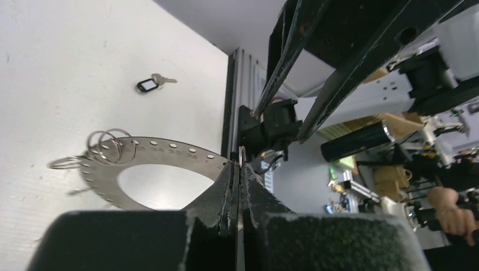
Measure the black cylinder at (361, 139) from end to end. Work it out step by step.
Actual size ≈ 21.2 cm
Opposite edges: (322, 153), (389, 130)
Size in the image = √((389 - 322)² + (153 - 130)²) = 71 px
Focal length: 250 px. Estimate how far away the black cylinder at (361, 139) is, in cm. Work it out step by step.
Depth = focal length × actual size / size in the image = 250 × 21.2 / 71 = 74.6 cm
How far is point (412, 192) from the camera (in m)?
3.92
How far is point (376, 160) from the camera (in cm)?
373.4
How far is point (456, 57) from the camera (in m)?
0.35
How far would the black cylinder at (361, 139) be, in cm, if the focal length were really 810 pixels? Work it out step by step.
Depth = focal length × actual size / size in the image = 810 × 21.2 / 71 = 241.9 cm
